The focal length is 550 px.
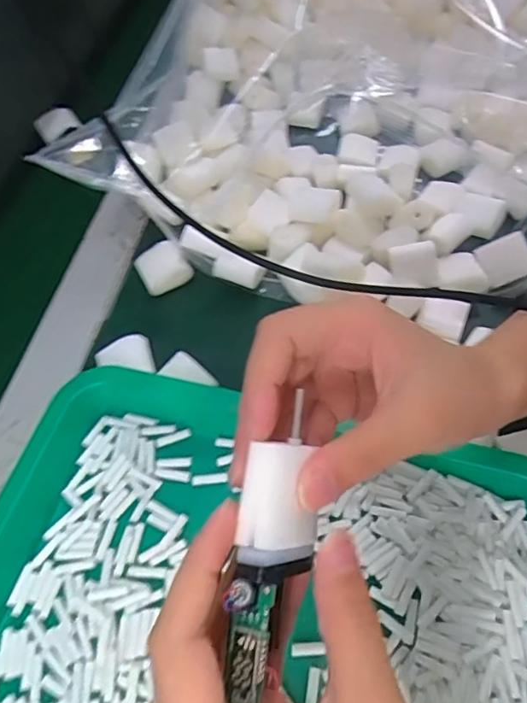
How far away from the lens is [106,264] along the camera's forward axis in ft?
1.540

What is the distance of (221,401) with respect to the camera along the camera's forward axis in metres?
0.370

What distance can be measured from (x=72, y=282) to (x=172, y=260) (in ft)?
0.313

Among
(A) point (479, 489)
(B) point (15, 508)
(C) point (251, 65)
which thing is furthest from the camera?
(C) point (251, 65)

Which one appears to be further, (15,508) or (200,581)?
(15,508)

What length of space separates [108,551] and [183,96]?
407 mm

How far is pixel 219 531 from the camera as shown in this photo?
0.180 meters

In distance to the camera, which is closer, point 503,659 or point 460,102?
point 503,659

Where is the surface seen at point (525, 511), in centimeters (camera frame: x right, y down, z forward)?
(15.3, 9.2, 31.3)

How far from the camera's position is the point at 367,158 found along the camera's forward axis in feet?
1.645

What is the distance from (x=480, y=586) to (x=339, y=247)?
0.249 metres

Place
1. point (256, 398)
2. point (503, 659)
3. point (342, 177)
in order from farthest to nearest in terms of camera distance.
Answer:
point (342, 177) → point (503, 659) → point (256, 398)

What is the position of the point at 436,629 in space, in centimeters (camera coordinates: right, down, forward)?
(9.5, 15.1, 30.2)

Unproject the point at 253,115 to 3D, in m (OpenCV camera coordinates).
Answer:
(-0.009, -0.228, 0.515)

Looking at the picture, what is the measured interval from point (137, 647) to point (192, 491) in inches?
3.42

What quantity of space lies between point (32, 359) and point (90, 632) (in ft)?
0.652

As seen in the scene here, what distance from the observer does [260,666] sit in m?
0.173

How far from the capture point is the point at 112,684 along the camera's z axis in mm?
312

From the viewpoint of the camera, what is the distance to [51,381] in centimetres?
41.4

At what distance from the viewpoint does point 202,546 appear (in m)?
0.177

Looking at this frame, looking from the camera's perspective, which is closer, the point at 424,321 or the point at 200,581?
the point at 200,581

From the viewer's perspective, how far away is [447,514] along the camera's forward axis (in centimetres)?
32.1

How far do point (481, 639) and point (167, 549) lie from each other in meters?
0.182
